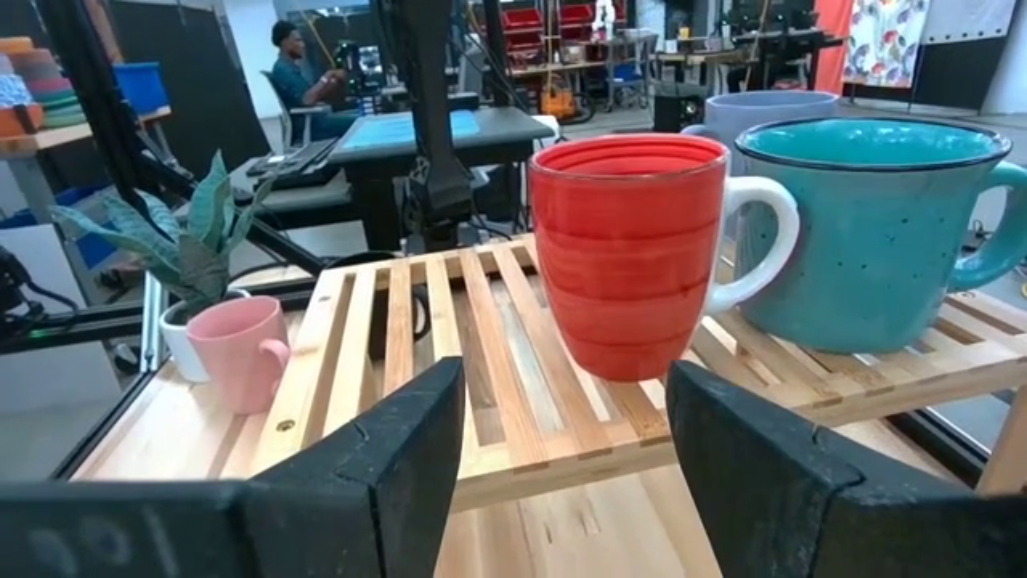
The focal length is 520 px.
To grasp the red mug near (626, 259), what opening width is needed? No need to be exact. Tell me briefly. I'd estimate 120 mm.
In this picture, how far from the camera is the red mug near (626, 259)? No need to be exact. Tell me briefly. The depth is 218 mm.
